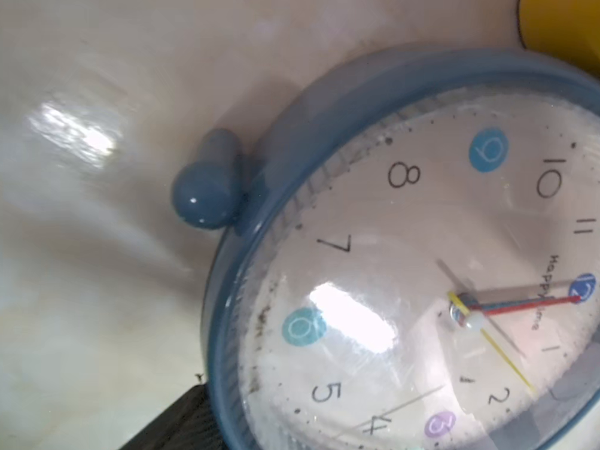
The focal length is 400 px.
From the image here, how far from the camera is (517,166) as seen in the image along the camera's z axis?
84 mm

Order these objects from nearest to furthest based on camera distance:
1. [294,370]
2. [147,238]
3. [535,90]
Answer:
[535,90], [294,370], [147,238]

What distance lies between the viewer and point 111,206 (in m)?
0.114

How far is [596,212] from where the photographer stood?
9.2 cm

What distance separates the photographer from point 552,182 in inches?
3.43

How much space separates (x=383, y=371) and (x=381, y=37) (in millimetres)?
80

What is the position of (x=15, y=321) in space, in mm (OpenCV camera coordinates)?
(-67, 21, 125)

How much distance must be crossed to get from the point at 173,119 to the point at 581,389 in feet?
0.453

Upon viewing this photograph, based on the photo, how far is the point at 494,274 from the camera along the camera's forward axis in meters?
0.098

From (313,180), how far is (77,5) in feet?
0.199

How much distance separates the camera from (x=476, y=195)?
0.087 meters

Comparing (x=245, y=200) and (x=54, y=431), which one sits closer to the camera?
(x=245, y=200)

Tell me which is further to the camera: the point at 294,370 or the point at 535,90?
the point at 294,370

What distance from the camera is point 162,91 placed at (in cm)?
10.2

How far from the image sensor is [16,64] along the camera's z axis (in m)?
0.099

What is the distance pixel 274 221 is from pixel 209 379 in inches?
1.30

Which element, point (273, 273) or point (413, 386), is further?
point (413, 386)

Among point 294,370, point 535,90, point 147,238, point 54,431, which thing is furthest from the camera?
point 54,431

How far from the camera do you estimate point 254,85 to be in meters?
0.102

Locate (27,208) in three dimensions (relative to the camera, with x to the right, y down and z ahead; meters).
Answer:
(-0.060, -0.005, 0.112)

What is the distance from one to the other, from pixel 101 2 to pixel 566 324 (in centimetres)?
14.0

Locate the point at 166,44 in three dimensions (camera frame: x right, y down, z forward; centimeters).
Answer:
(-2.9, -3.8, 9.8)

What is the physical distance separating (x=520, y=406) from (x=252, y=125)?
0.111 m
